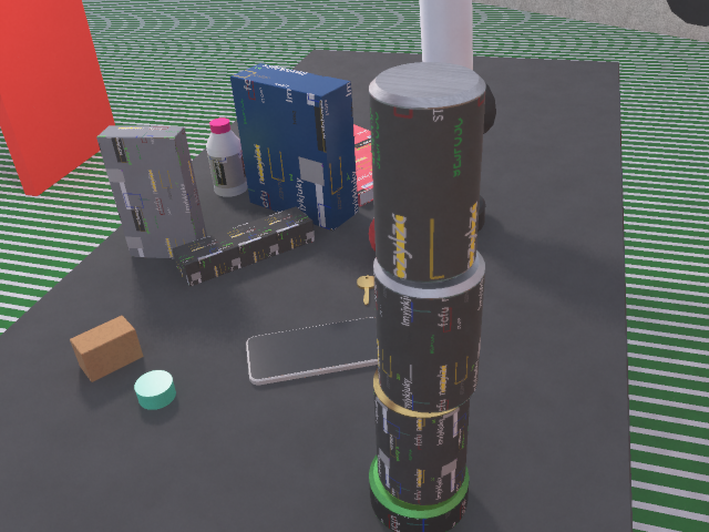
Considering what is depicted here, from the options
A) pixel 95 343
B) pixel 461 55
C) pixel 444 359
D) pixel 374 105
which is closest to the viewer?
pixel 374 105

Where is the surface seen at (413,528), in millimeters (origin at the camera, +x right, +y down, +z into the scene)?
(48, 213, 556)

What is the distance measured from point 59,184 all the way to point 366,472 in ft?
8.102

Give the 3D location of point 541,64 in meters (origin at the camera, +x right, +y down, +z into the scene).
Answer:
(0.411, -0.443, 1.503)

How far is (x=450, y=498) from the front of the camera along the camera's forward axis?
0.557m

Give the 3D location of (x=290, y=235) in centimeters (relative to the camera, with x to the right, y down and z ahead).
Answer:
(-8.7, -4.1, 92.9)

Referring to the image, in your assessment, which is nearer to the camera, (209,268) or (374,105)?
(374,105)

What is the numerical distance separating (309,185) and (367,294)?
0.202 m

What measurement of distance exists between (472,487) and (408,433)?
5.60 inches

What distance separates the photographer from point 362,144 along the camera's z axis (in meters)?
1.160

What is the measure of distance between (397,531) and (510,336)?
0.284 m

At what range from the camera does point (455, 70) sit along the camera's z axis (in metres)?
0.393

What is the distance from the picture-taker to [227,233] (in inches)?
36.20

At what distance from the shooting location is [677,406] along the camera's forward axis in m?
1.598

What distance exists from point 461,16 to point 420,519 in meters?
0.559

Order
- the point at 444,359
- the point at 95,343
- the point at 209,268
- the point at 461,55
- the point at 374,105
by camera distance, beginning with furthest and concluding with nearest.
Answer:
the point at 209,268, the point at 461,55, the point at 95,343, the point at 444,359, the point at 374,105

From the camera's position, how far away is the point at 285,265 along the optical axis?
2.987 ft

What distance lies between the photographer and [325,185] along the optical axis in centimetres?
93.8

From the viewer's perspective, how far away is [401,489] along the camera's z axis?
54.3cm

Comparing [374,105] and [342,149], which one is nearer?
[374,105]

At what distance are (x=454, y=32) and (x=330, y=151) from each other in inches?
8.71

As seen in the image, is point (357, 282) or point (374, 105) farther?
point (357, 282)

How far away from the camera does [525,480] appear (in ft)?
1.998
